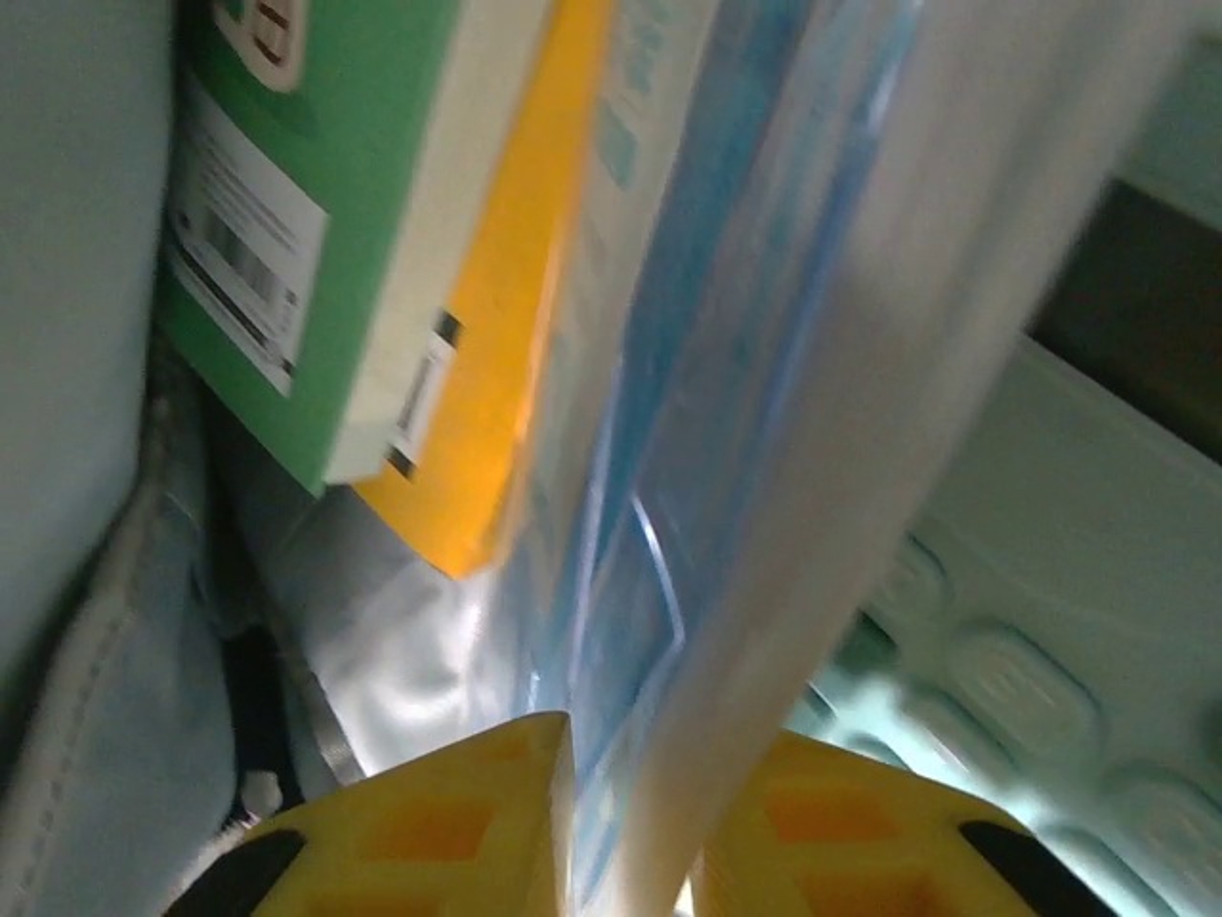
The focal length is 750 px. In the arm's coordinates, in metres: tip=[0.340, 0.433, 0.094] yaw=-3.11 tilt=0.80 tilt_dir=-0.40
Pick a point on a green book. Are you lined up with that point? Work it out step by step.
Green book: pixel (289, 213)
Where the gripper would land if lowered straight down: (626, 742)
Offset right in the picture ≈ -0.073 m
Offset up in the picture ≈ 0.074 m
Picture right, in the arm's axes = (cos(yaw), sin(yaw)) = (cos(-3.11), sin(-3.11)) = (-1.000, -0.032)
Picture up, in the arm's axes = (-sin(yaw), cos(yaw)) = (0.032, -1.000)
Move = offset right × picture right + offset up × picture up = -0.073 × (-1.000, -0.032) + 0.074 × (0.032, -1.000) = (0.075, -0.072) m
Target = tip + move = (0.340, 0.433) + (0.075, -0.072) = (0.415, 0.361) m
Distance to move = √(0.075² + (-0.072)²) = 0.104 m
Lined up (within 0.02 m)? 0.104 ≥ 0.02, so no
